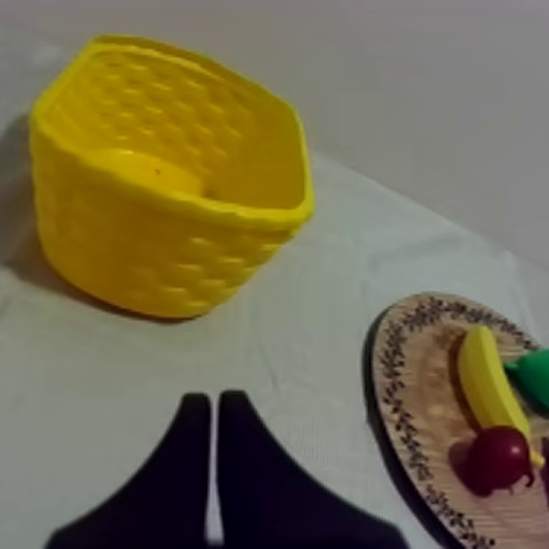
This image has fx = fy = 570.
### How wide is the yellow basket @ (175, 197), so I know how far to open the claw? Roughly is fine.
0.18 m.

